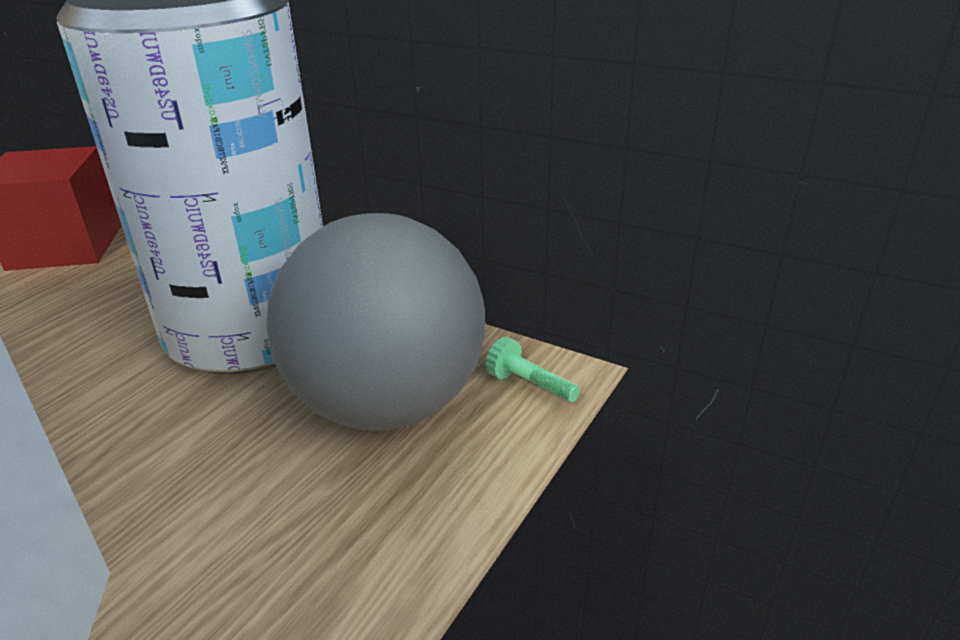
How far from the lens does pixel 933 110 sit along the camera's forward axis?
0.301 metres

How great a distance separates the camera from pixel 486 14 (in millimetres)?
371

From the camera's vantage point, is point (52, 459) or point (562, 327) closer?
point (52, 459)

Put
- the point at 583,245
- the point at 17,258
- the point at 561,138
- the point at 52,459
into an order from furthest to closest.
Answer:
the point at 583,245 > the point at 561,138 > the point at 17,258 > the point at 52,459

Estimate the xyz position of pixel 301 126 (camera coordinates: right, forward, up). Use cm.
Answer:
(-5.8, 23.8, 6.3)

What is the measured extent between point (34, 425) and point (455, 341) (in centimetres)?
10.3

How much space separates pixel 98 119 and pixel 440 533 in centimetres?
15.5

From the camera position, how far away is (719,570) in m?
0.488

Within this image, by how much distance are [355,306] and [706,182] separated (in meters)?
0.230

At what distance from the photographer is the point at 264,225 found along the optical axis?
0.768 feet

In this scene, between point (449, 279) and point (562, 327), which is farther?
point (562, 327)

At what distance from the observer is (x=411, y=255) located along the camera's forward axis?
20.2cm

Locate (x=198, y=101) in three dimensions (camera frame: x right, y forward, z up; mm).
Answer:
(-79, 206, 62)

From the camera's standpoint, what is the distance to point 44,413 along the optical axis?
246 millimetres

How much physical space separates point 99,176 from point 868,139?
350 millimetres

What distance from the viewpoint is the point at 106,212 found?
349 mm

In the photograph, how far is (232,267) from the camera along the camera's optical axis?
23.5 cm
